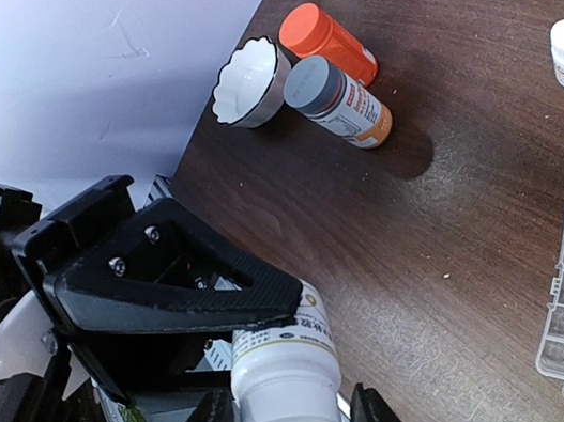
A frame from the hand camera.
Would the orange bottle seen at (309, 32) lead if the white bottle seen at (286, 377) and the orange bottle seen at (309, 32) got reeled in toward the camera together? Answer in JSON. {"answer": "no"}
If an ultrasonic sensor beside the lens pinged both, which echo would return last: the orange bottle seen at (309, 32) or the white bottle seen at (286, 377)? Answer in JSON. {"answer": "the orange bottle"}
